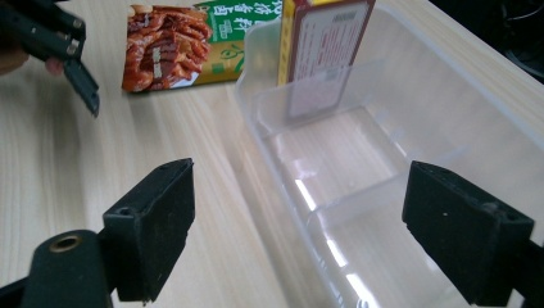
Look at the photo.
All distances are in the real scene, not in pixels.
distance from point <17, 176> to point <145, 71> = 152 millimetres
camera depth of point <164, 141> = 265 millimetres
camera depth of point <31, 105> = 283 millimetres
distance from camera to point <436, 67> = 211 millimetres
